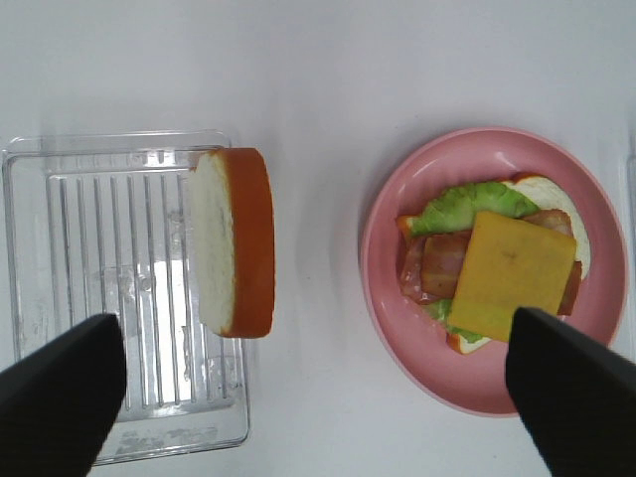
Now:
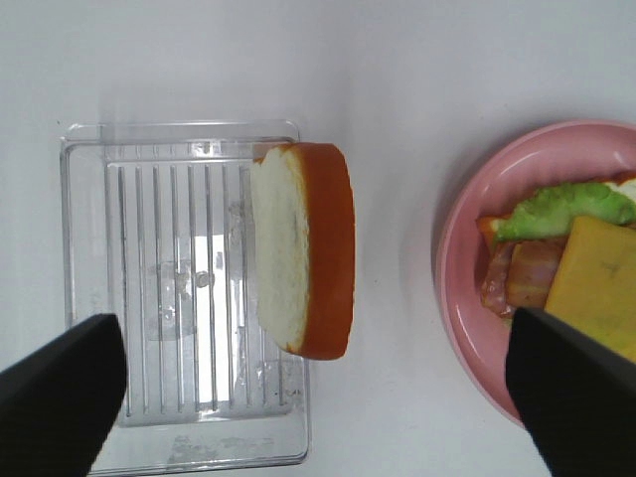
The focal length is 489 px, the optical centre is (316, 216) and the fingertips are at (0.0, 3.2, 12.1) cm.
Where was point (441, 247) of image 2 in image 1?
[364, 244]
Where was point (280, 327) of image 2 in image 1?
[215, 314]
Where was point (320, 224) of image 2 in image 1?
[242, 216]
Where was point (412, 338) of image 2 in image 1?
[344, 329]
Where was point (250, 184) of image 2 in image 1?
[188, 192]
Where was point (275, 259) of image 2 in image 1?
[208, 254]
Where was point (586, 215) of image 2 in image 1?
[487, 210]
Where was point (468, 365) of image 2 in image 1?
[392, 349]
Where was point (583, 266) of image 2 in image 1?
[486, 255]
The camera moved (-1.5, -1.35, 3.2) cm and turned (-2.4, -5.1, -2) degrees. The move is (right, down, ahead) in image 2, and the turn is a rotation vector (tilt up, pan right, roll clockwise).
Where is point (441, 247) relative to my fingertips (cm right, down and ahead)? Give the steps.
Same point in image 1: (364, 244)
Lens distortion: small
With the camera's turn undone = (364, 244) rotated by (2.4, 5.1, 2) degrees = (408, 226)
Disparity in x = 408 - 441 = -33 px
Pixels from centre = 408 - 316 = 92 px
Depth = (focal length × move right - pixels from centre × move ahead) / disparity = (489 × (-1.5) - 92 × 3.2) / (-33) = (-733.5 - 294.4) / (-33) = -1027.9 / (-33) = 31.1 cm
Right of the camera = (x - centre x) × depth / focal length = (441 - 316) × 31.1 / 489 = 7.9 cm
Down from the camera = (y - centre y) × depth / focal length = (247 - 216) × 31.1 / 489 = 2.0 cm
From the fingertips = (right, down, depth) - fingertips = (7.9, 2.0, 31.1) - (0.0, 3.2, 12.1) = (7.9, -1.2, 19.0) cm
Would closing now pinch that exact spot? no
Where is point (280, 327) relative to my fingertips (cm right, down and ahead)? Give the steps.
Same point in image 1: (215, 314)
Lens distortion: small
With the camera's turn undone = (215, 314) rotated by (2.4, 5.1, 2) degrees = (257, 289)
Disparity in y = 289 - 327 = -38 px
Pixels from centre = 289 - 216 = 73 px
Depth = (focal length × move down - pixels from centre × move ahead) / disparity = (489 × (-1.35) - 73 × 3.2) / (-38) = (-660.15 - 233.6) / (-38) = -893.75 / (-38) = 23.5 cm
Right of the camera = (x - centre x) × depth / focal length = (280 - 316) × 23.5 / 489 = -1.7 cm
Down from the camera = (y - centre y) × depth / focal length = (327 - 216) × 23.5 / 489 = 5.3 cm
From the fingertips = (right, down, depth) - fingertips = (-1.7, 5.3, 23.5) - (0.0, 3.2, 12.1) = (-1.7, 2.1, 11.4) cm
Would closing now pinch that exact spot? no
